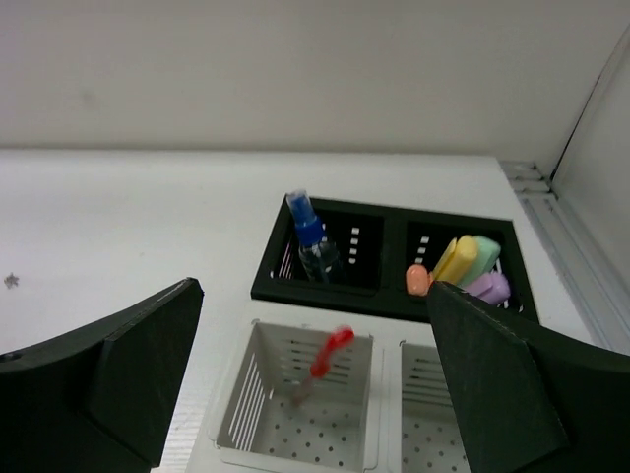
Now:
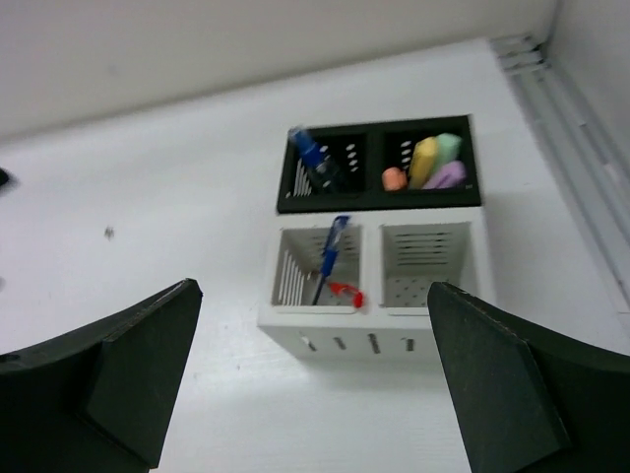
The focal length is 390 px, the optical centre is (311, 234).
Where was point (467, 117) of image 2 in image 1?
[511, 223]
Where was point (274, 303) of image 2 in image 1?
[221, 439]
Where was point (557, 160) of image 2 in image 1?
[579, 296]
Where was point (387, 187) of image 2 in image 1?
[411, 290]
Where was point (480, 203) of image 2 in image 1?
hidden
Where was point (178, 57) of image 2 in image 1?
[168, 102]
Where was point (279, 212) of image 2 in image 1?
[253, 296]
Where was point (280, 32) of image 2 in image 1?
[287, 102]
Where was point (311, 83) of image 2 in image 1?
[308, 162]
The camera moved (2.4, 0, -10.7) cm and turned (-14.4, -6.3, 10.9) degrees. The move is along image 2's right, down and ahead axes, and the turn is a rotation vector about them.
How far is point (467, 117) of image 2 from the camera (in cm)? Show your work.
In image 1: (511, 223)
Lens distortion: small
With the camera's turn undone = (511, 223) rotated by (14.4, 6.3, -10.9) degrees = (565, 70)
Shift in x = 565 - 467 = 98 px
Pixels from centre = 565 - 311 = 254 px
Depth = (focal length × move right - pixels from centre × move ahead) / shift = (390 × 2.4 - 254 × (-10.7)) / 98 = (936 - (-2717.8)) / 98 = 3653.8 / 98 = 37.3 cm
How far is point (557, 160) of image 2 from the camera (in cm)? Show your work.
In image 1: (579, 296)
Lens distortion: small
With the camera's turn undone = (579, 296) rotated by (14.4, 6.3, -10.9) degrees = (648, 138)
Shift in x = 648 - 557 = 91 px
Pixels from centre = 648 - 311 = 337 px
Depth = (focal length × move right - pixels from centre × move ahead) / shift = (390 × 2.4 - 337 × (-10.7)) / 91 = (936 - (-3605.9)) / 91 = 4541.9 / 91 = 49.9 cm
